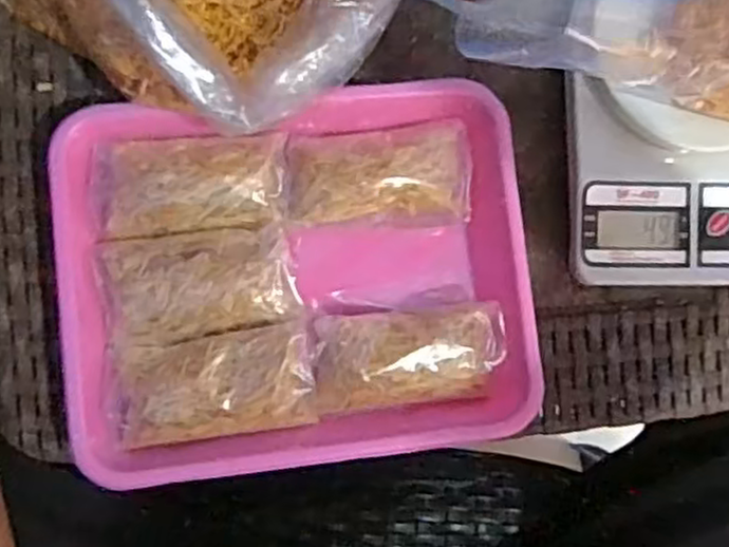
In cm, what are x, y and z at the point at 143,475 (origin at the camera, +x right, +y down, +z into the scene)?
(-10.2, 9.3, 35.7)

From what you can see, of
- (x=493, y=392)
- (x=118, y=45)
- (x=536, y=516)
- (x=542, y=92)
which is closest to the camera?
(x=118, y=45)

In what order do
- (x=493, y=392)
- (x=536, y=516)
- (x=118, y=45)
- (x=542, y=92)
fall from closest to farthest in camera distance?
(x=118, y=45) < (x=493, y=392) < (x=542, y=92) < (x=536, y=516)

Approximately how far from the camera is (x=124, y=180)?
0.369m

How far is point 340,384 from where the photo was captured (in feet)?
1.219

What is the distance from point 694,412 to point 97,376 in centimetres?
30.9

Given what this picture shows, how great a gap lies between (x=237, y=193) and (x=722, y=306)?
27.1 centimetres

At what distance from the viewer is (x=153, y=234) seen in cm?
37.4

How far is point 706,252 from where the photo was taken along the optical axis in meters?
0.413

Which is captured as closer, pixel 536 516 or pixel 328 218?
pixel 328 218

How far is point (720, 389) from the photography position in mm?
420

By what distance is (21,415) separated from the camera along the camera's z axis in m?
0.379

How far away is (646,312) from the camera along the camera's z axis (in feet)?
1.373

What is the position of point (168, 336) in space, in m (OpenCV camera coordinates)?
(-0.094, 0.030, 0.369)

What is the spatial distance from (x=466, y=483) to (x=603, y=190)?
23.0cm

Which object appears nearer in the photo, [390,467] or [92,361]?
[92,361]

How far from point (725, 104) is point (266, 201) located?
0.757 ft

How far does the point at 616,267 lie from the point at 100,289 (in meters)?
0.261

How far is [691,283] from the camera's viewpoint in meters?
0.414

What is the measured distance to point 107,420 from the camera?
0.356 m

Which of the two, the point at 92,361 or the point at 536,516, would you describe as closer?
the point at 92,361

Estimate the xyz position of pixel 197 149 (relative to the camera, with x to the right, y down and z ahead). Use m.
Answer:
(-0.081, -0.060, 0.373)

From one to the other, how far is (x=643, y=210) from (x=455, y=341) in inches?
4.96
